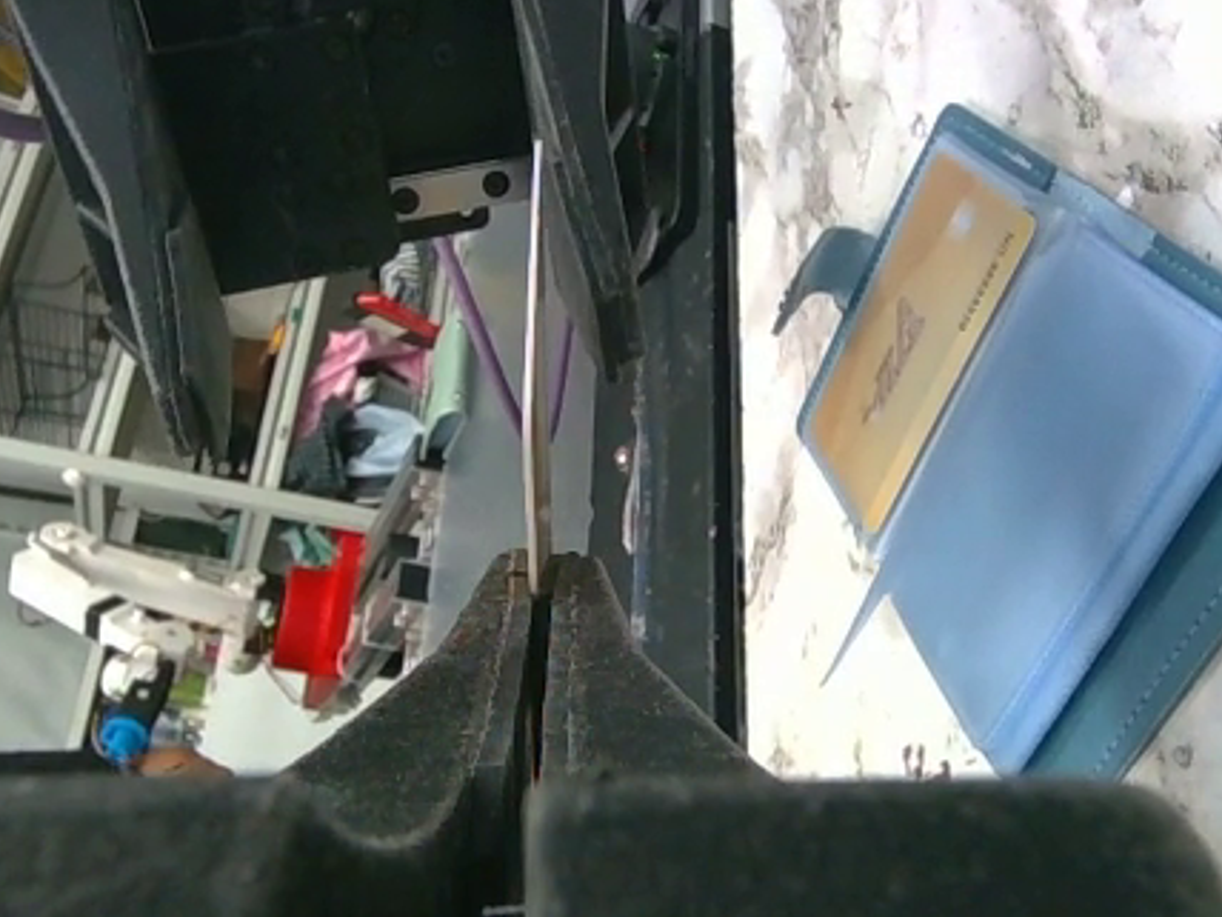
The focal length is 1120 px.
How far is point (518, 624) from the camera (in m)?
0.11
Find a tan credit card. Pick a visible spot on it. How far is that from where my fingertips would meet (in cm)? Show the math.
Where the fingertips would meet: at (559, 578), depth ≈ 14.9 cm
Tan credit card: at (966, 235), depth ≈ 26.5 cm
Ahead = object depth − fingertip depth = 26.5 − 14.9 = 11.6 cm
Right of the fingertips ≈ 9.2 cm
Down from the fingertips ≈ -6.6 cm
Straight-line distance = √(ahead² + right² + down²) = √(11.6² + 9.2² + (-6.6)²) = 16.2 cm
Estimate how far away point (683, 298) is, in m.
0.48
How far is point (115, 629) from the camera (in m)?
1.11
